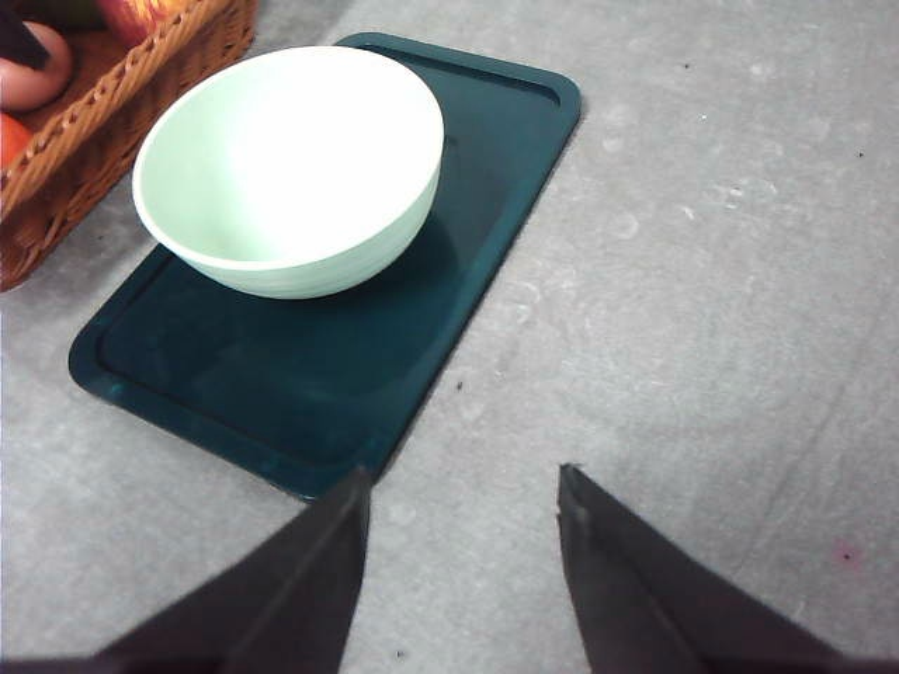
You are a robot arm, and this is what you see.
The horizontal direction the bowl at pixel (288, 174) must move in the image to reach the egg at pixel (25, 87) is left.
Sliding the tray at pixel (301, 389) over to the egg would move it in the image in this vertical direction: up.
Sliding the tray at pixel (301, 389) over to the basket at pixel (86, 143) would move it in the image in this vertical direction: up.
In the frame, the basket at pixel (86, 143) relative to the bowl at pixel (288, 174) is on the left.
Moving the basket at pixel (86, 143) over to the tray at pixel (301, 389) requires a horizontal shift in the frame to the right.
